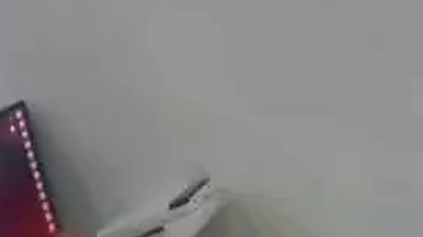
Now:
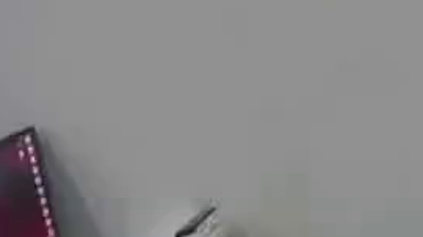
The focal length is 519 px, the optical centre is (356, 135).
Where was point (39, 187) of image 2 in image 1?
[32, 161]
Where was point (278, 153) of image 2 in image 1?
[269, 123]
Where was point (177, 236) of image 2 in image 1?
[171, 206]
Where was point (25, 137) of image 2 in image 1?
[16, 112]
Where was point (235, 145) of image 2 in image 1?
[227, 116]
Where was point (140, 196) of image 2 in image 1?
[133, 169]
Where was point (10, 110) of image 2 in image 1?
out of view
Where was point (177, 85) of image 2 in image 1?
[167, 57]
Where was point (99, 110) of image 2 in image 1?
[89, 84]
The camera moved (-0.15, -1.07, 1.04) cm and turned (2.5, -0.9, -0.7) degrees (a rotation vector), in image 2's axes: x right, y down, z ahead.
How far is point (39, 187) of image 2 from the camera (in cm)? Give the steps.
Match in image 1: (32, 161)
Lens distortion: small
Corrected for the turn = (32, 161) rotated by (-2.5, 0.9, 0.7) degrees = (42, 180)
Parallax in y = 180 - 187 = -7 px, too small to triangulate
Depth by eye: about 78.5 cm
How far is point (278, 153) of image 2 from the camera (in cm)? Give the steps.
Match in image 1: (269, 123)
Lens distortion: small
Corrected for the turn = (269, 123) rotated by (-2.5, 0.9, 0.7) degrees = (277, 145)
Parallax in y = 145 - 153 = -8 px, too small to triangulate
Depth by eye: about 74.5 cm
